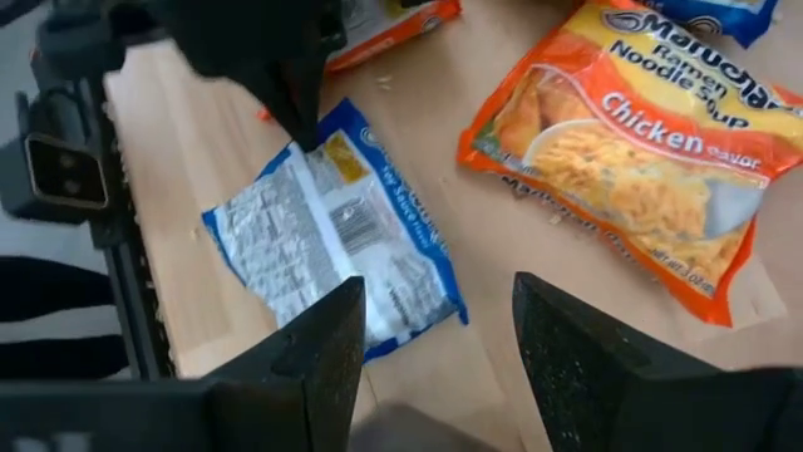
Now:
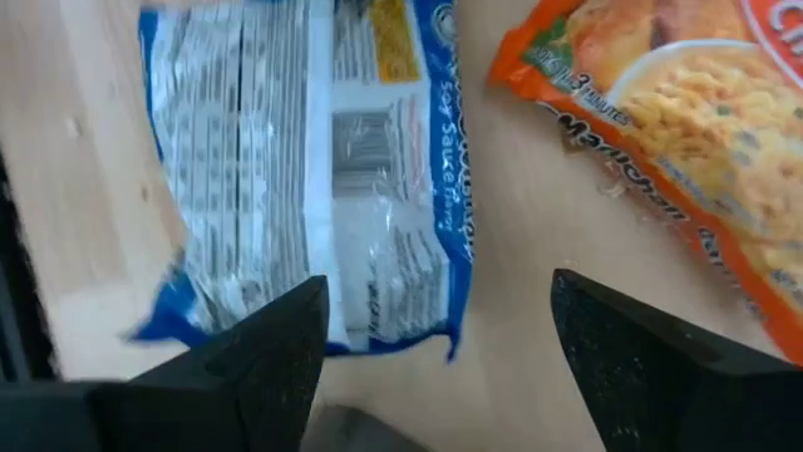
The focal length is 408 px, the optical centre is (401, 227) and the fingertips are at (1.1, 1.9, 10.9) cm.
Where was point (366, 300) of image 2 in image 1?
[393, 304]
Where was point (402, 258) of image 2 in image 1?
[403, 272]
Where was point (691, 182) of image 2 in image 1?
[587, 203]
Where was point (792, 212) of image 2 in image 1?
[649, 212]
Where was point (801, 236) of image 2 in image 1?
[660, 225]
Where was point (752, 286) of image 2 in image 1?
[649, 266]
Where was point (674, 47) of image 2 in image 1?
[553, 127]
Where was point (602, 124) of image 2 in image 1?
[526, 178]
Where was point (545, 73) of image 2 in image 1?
[485, 153]
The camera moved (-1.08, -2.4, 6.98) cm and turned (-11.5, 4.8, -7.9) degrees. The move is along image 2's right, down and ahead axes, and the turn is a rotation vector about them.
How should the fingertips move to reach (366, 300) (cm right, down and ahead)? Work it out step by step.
Same point in image 1: (393, 304)
Lens distortion: small
Without the rotation = (393, 304) rotated by (11.5, -4.8, 7.9) degrees = (354, 217)
Shift in y = 217 - 300 = -83 px
Pixels from centre = 217 - 227 = -10 px
Depth = (focal length * move down - pixels from centre * move ahead) / shift = (408 * (-2.4) - (-10) * 6.98) / (-83) = (-979.2 - (-69.8)) / (-83) = -909.4 / (-83) = 11.0 cm
Right of the camera = (x - centre x) * depth / focal length = (366 - 401) * 11.0 / 408 = -0.9 cm
Down from the camera = (y - centre y) * depth / focal length = (300 - 227) * 11.0 / 408 = 2.0 cm
Offset = (right, down, depth) - fingertips = (-0.9, 2.0, 11.0) - (1.1, 1.9, 10.9) = (-2.0, 0.1, 0.1) cm
Between the fingers? yes
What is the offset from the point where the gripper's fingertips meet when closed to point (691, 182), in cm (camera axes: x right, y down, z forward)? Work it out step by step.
Same point in image 1: (587, 203)
Lens distortion: small
Without the rotation = (587, 203) rotated by (11.5, -4.8, 7.9) degrees = (558, 145)
Shift in x = 558 - 691 = -133 px
Pixels from centre = 558 - 401 = 157 px
Depth = (focal length * move right - pixels from centre * move ahead) / shift = (408 * (-1.08) - 157 * 6.98) / (-133) = (-440.64 - 1095.86) / (-133) = -1536.5 / (-133) = 11.6 cm
Right of the camera: about 8.4 cm
Down from the camera: about -1.3 cm
Offset = (right, down, depth) - fingertips = (8.4, -1.3, 11.6) - (1.1, 1.9, 10.9) = (7.3, -3.2, 0.7) cm
Between the fingers? no
